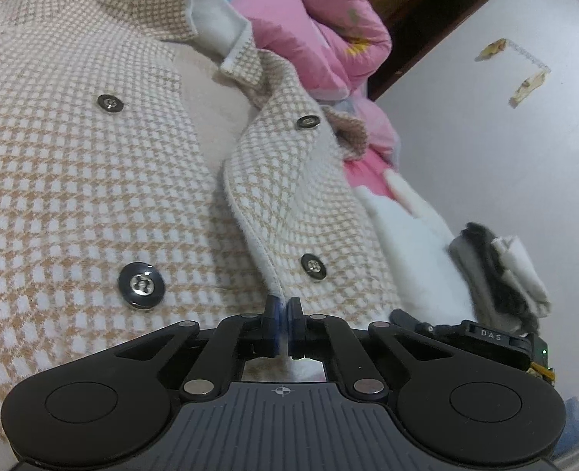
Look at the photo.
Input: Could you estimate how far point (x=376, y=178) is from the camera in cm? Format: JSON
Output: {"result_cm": 69.5}
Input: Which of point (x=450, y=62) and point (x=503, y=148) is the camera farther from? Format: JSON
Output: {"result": "point (x=450, y=62)"}
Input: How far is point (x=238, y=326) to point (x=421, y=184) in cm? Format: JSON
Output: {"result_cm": 170.8}
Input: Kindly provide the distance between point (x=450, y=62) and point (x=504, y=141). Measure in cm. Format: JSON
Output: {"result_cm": 76.3}
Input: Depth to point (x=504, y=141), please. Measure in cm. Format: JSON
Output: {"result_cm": 118.0}
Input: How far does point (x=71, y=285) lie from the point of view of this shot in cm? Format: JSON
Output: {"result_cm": 10.8}
